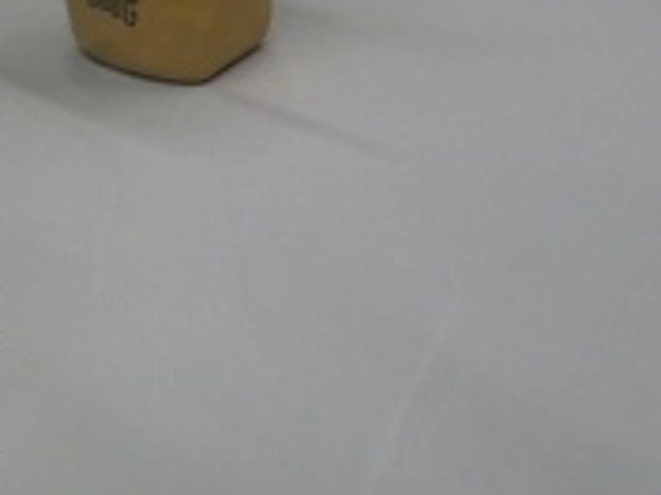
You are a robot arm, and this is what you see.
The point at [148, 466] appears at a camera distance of 7 inches.
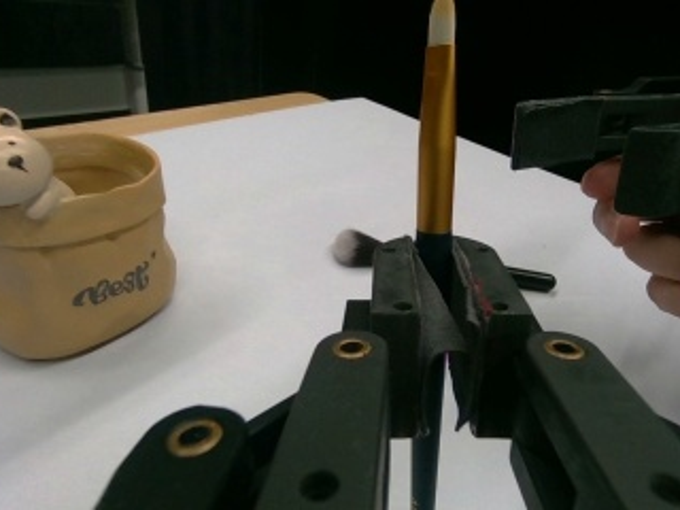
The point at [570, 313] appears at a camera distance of 12 inches.
